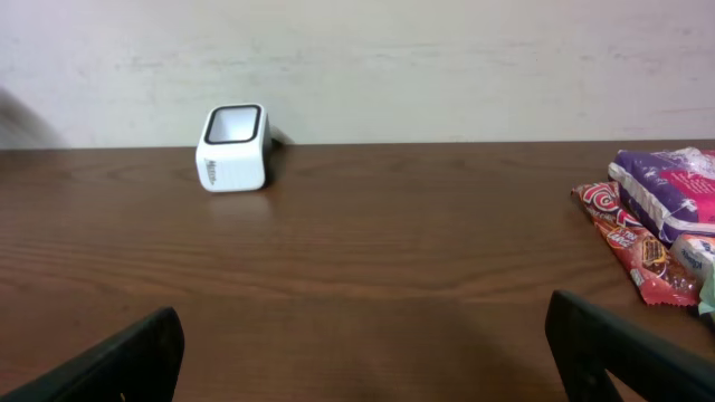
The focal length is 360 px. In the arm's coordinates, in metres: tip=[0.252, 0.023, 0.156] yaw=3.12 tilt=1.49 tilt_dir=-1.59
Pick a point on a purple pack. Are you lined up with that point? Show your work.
Purple pack: pixel (666, 179)
Spot straight below the gripper: below the picture
Error right in the picture ≈ 0.301 m
Error up in the picture ≈ 0.254 m
Picture right, in the arm's axes = (cos(yaw), sin(yaw)) = (cos(3.12), sin(3.12)) = (-1.000, 0.022)
Picture up, in the arm's axes = (-sin(yaw), cos(yaw)) = (-0.022, -1.000)
Move = error right × picture right + error up × picture up = 0.301 × (-1.000, 0.022) + 0.254 × (-0.022, -1.000) = (-0.307, -0.247) m
Target = tip + move = (0.252, 0.023) + (-0.307, -0.247) = (-0.055, -0.224) m
Distance to move = √((-0.307)² + (-0.247)²) = 0.394 m
Lined up (within 0.02 m)? 0.394 ≥ 0.02, so no
